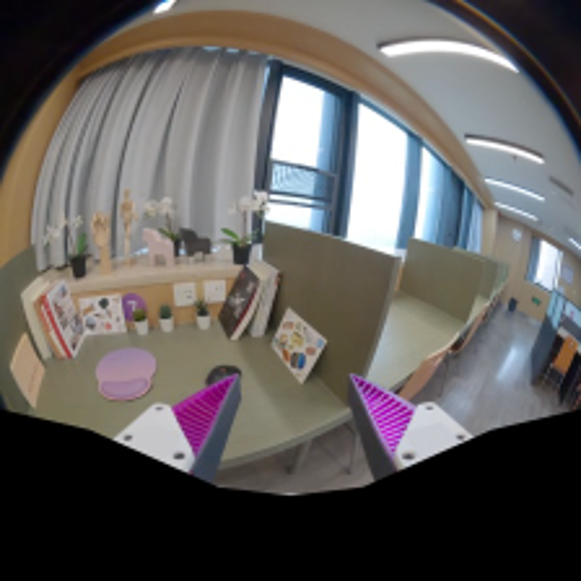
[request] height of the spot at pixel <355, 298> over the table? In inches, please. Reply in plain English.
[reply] Measured up from the table, the spot at pixel <355, 298> is at 11.3 in.
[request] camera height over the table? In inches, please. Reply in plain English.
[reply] The lens's height over the table is 18.3 in.
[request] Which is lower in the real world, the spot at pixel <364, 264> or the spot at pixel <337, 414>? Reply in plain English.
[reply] Of the spot at pixel <364, 264> and the spot at pixel <337, 414>, the spot at pixel <337, 414> is lower.
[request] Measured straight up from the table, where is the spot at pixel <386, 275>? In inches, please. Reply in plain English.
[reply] Measured up from the table, the spot at pixel <386, 275> is at 14.3 in.
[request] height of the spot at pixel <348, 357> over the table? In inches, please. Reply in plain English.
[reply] Relative to the table, the height of the spot at pixel <348, 357> is 5.5 in.
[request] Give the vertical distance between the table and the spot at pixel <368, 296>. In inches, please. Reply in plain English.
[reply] Measured up from the table, the spot at pixel <368, 296> is at 12.1 in.
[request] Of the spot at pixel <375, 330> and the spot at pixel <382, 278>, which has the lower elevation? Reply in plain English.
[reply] The one that's lower is the spot at pixel <375, 330>.
